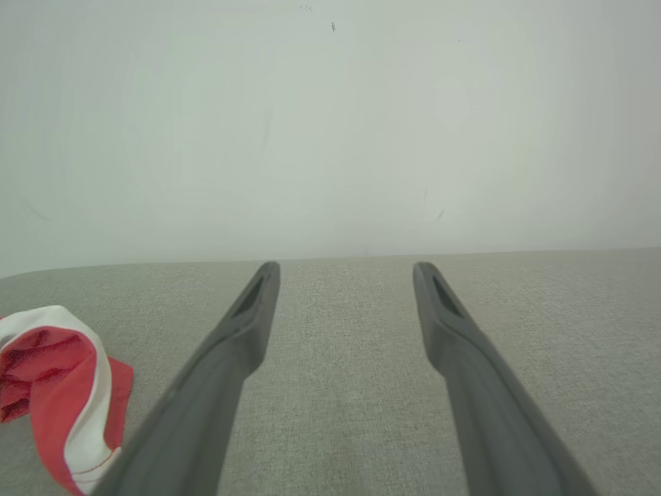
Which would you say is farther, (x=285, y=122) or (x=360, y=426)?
(x=285, y=122)

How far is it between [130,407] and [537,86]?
1.859 feet

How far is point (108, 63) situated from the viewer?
1.239 ft

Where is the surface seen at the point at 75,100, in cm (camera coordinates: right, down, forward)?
(-29.4, -16.9, 38.8)

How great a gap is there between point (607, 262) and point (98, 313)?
0.532m

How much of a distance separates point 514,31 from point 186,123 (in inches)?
16.71

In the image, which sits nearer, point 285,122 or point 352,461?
point 352,461

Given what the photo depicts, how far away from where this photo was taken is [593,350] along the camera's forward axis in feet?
0.780

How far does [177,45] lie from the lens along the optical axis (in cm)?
37.9

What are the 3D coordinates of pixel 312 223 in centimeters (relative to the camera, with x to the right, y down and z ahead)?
(-2.7, -3.5, 48.5)

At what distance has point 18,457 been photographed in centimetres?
16.6

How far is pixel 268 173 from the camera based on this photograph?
0.449 meters

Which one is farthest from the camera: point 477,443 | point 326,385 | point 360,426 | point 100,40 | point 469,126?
point 469,126

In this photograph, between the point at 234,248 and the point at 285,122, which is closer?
the point at 285,122

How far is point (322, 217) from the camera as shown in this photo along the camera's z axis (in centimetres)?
48.4

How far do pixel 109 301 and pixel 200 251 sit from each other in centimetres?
19.1

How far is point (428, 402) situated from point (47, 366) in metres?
0.213

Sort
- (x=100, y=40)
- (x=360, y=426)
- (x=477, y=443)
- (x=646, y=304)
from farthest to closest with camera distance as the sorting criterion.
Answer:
(x=100, y=40), (x=646, y=304), (x=360, y=426), (x=477, y=443)

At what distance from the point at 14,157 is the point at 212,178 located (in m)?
0.232

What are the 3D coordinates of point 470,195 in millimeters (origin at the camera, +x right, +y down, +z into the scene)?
(211, -79, 500)

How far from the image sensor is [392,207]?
19.36 inches

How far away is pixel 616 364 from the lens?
22.5cm

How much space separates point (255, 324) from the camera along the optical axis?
81 millimetres
